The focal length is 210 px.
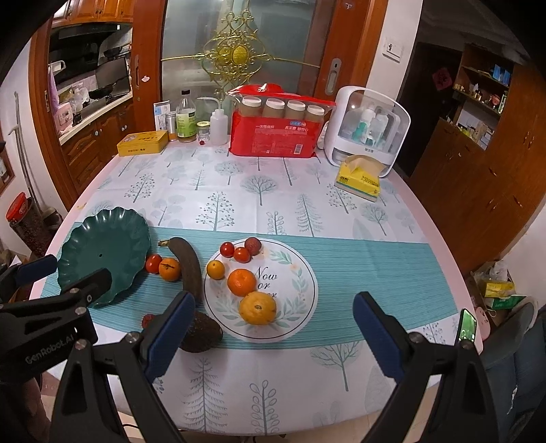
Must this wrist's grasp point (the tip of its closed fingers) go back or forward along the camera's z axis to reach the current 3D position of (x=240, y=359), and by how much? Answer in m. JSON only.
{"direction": "forward", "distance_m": 0.131}

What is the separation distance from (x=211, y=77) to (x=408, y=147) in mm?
2369

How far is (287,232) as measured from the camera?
43.9 cm

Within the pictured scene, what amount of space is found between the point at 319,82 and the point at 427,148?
1886 mm

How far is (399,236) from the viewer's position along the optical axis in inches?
19.29

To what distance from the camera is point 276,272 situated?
14.62 inches

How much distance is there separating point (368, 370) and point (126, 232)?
0.526 meters

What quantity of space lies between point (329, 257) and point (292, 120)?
40.8 centimetres

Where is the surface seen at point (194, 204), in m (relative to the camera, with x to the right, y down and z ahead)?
(-0.183, -0.068, 0.452)

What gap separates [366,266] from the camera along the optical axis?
40.8 cm

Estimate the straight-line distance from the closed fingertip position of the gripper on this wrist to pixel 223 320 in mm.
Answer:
209

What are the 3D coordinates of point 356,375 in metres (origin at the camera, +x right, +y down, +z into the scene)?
(0.132, 0.225, 0.258)

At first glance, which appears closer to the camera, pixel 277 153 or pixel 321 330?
pixel 321 330

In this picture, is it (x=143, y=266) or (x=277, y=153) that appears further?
(x=277, y=153)

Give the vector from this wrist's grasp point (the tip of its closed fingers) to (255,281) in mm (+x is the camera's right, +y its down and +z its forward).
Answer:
(-30, 38, 193)

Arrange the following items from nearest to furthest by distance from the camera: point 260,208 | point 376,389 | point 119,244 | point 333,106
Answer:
point 376,389 → point 119,244 → point 260,208 → point 333,106

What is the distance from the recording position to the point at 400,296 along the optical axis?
367 millimetres

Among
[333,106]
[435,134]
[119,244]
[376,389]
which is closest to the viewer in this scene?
[376,389]

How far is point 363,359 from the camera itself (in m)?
0.277

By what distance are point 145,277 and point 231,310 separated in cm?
16.5

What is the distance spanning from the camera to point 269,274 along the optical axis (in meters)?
0.366

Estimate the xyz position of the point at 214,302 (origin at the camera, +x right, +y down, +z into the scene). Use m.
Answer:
(-0.095, 0.109, 0.314)

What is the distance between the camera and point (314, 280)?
370mm

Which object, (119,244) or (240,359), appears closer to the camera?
(240,359)

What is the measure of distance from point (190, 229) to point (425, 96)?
2724 mm

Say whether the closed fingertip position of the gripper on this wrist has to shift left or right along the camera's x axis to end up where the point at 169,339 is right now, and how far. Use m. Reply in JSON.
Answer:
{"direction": "left", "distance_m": 0.050}

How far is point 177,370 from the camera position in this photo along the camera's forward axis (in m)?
0.229
